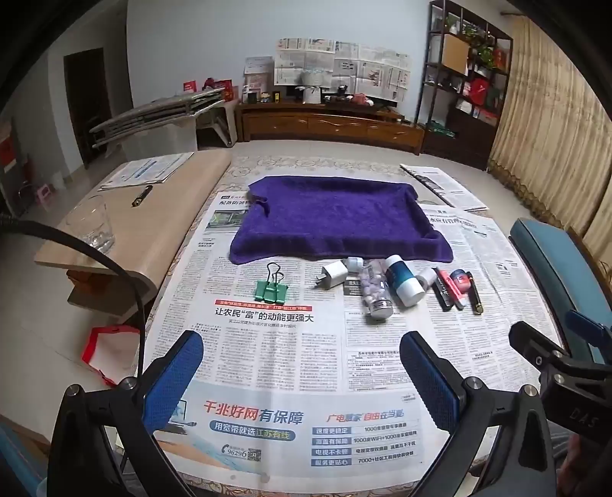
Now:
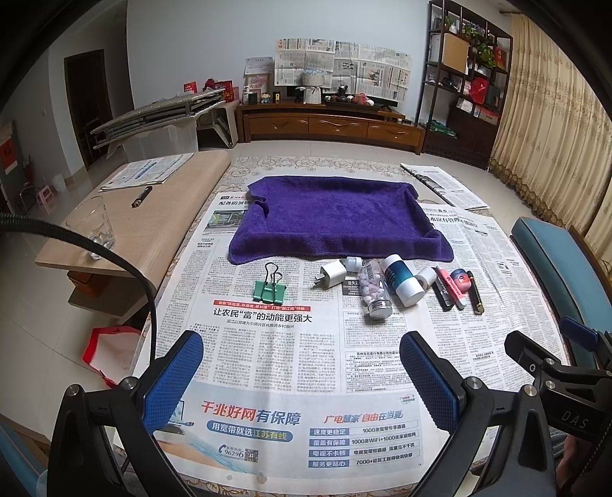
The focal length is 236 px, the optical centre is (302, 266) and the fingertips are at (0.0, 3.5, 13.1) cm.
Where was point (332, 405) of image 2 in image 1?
[334, 404]
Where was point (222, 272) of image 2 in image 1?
[223, 271]
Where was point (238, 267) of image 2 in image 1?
[239, 267]
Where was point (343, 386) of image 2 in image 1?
[345, 386]
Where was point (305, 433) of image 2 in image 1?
[307, 432]
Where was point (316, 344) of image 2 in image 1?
[318, 344]
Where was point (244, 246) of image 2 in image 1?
[245, 245]
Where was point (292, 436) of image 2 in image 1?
[295, 435]
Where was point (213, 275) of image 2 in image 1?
[214, 275]
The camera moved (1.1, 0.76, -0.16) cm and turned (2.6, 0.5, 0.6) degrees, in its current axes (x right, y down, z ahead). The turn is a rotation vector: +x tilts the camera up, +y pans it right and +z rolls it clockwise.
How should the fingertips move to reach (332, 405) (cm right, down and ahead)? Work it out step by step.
Match in image 1: (334, 404)
Lens distortion: too large to triangulate
Estimated depth ≈ 22.3 cm
Right of the camera ≈ 3.3 cm
Down from the camera ≈ 15.2 cm
From the fingertips = (right, down, depth) − fingertips = (3.3, 15.2, 22.3) − (0.0, 3.5, 13.1) = (3.3, 11.7, 9.2) cm
Is that point where the fingertips would close? no
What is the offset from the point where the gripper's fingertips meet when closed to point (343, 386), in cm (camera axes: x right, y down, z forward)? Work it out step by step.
Match in image 1: (345, 386)
Lens distortion: too large to triangulate
Estimated depth ≈ 23.8 cm
Right of the camera ≈ 4.7 cm
Down from the camera ≈ 13.6 cm
From the fingertips = (right, down, depth) − fingertips = (4.7, 13.6, 23.8) − (0.0, 3.5, 13.1) = (4.7, 10.1, 10.7) cm
Is that point where the fingertips would close? no
